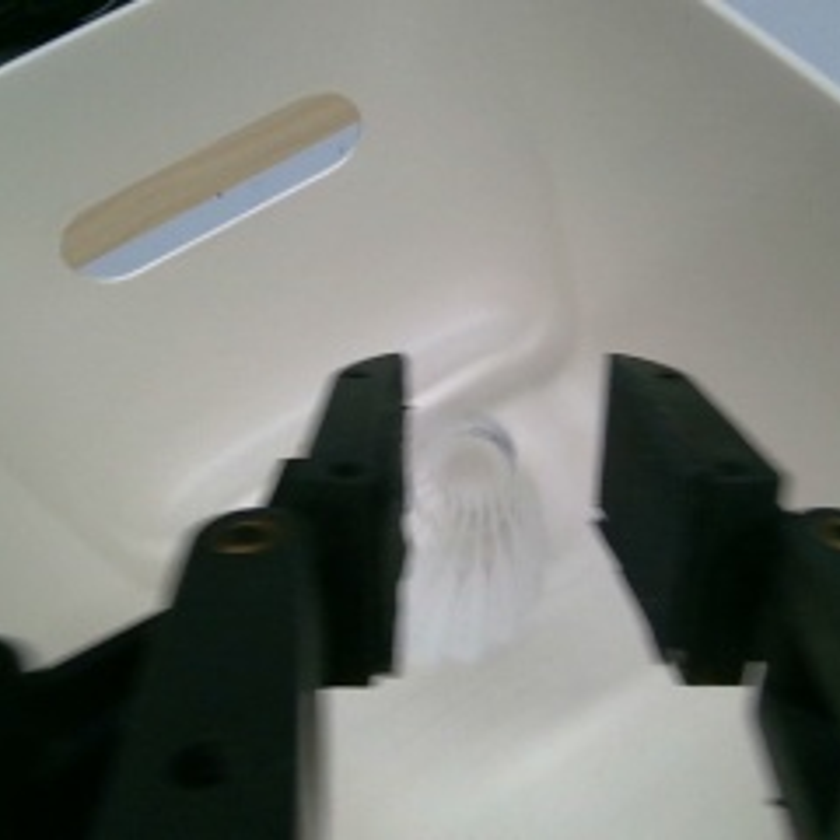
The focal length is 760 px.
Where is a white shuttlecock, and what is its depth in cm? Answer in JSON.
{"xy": [477, 540], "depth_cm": 24.3}
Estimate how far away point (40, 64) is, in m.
0.153
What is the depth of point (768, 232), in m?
0.149
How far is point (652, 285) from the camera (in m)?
0.204
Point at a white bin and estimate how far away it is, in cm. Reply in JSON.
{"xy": [617, 190], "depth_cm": 19.3}
